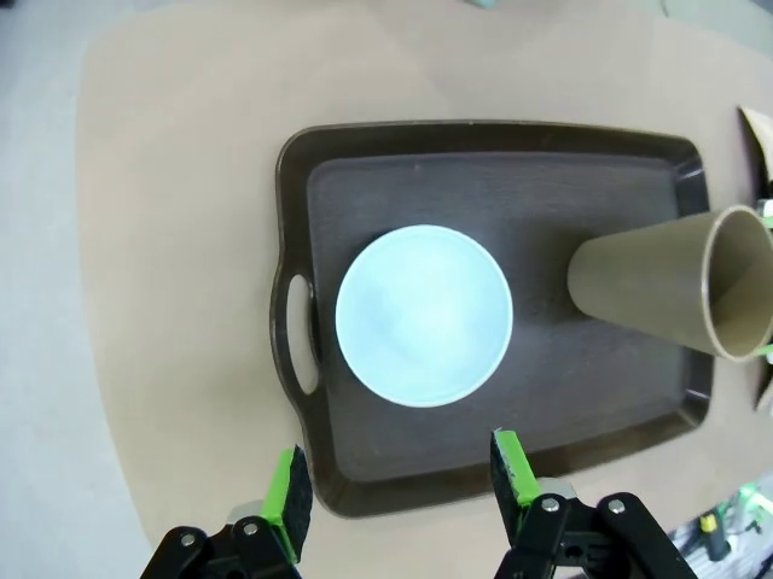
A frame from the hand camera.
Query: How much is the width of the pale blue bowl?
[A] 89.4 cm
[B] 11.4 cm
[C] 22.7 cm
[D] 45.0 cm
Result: [B] 11.4 cm
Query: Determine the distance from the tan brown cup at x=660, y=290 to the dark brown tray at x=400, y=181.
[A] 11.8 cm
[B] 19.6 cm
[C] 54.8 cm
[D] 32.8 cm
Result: [B] 19.6 cm
